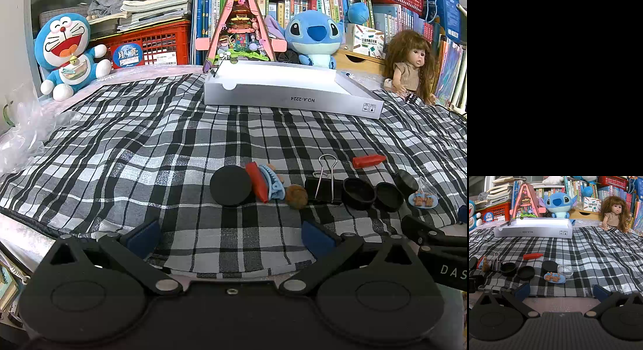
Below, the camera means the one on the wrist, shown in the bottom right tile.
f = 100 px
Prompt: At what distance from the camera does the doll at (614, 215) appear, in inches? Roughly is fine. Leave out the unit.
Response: 19

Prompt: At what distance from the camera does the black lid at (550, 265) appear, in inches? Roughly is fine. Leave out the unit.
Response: 7

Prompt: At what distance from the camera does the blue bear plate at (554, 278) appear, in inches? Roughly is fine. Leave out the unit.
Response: 6

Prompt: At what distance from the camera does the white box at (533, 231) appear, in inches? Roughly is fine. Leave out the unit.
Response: 12

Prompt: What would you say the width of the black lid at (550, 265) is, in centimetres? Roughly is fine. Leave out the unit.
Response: 3

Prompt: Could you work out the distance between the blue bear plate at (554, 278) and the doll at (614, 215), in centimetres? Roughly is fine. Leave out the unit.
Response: 54

